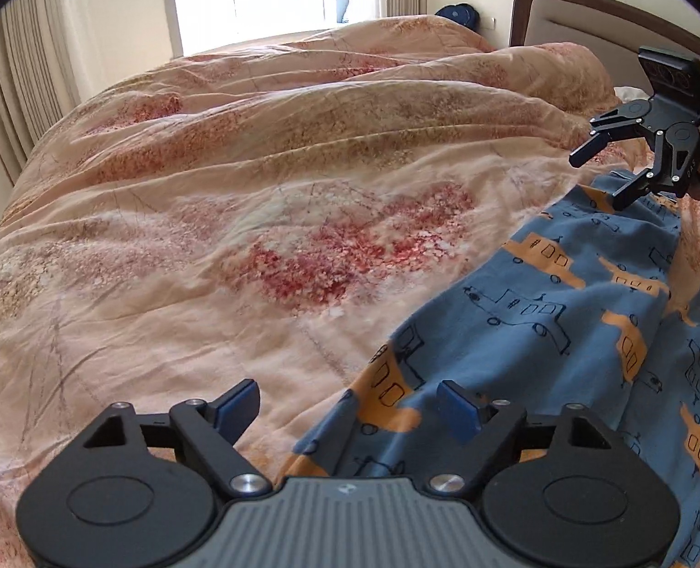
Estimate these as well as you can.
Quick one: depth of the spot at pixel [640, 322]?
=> ~19.7 cm
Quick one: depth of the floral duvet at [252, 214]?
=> ~32.0 cm
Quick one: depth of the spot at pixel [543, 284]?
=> ~25.4 cm
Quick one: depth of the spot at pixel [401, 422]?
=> ~16.2 cm
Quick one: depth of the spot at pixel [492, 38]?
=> ~164.3 cm
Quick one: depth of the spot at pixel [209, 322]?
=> ~23.5 cm
